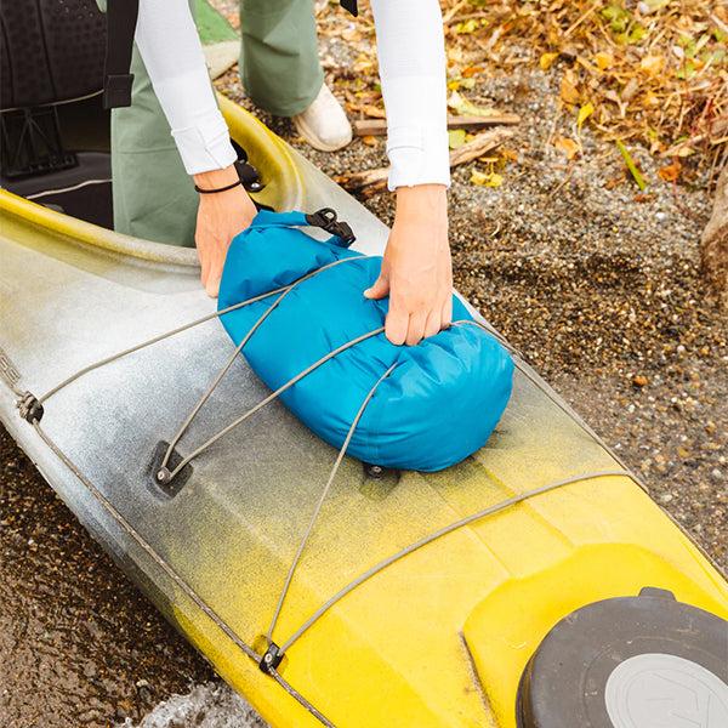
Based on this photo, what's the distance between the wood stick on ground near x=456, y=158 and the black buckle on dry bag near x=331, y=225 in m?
0.77 meters.
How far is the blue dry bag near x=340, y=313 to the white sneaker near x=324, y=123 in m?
0.89 meters.
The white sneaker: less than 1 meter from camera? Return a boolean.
False
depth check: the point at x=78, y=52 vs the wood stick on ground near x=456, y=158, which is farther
The wood stick on ground near x=456, y=158.
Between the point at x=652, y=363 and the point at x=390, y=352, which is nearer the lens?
The point at x=390, y=352.
